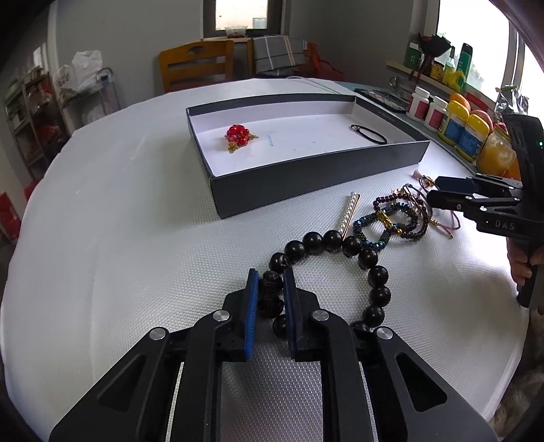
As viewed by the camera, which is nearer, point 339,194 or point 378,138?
point 339,194

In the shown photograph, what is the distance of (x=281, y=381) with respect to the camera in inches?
3.52

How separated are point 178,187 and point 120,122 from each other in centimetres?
32.3

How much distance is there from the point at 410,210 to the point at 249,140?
0.193 m

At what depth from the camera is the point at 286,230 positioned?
0.157 meters

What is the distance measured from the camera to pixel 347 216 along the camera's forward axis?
16.4 cm

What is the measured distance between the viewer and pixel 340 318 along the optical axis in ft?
0.235

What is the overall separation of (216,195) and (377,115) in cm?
30.7

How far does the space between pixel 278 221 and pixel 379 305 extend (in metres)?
0.096

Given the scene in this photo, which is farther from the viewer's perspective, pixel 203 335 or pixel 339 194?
pixel 339 194

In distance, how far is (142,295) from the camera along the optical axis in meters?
0.115

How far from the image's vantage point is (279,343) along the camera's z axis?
104mm

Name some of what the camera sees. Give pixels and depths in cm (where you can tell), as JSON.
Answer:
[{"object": "black bead bracelet", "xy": [369, 258]}, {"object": "dark open box", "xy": [305, 180], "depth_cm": 16.8}, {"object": "chair", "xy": [194, 68], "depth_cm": 84.3}]

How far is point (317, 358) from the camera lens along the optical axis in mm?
64

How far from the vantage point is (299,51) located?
2.868ft

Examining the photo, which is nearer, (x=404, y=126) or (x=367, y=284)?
(x=367, y=284)

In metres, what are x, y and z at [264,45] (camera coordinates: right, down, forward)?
(-0.043, -0.964, 0.818)

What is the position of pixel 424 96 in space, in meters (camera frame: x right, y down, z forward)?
(0.381, -0.321, 0.341)
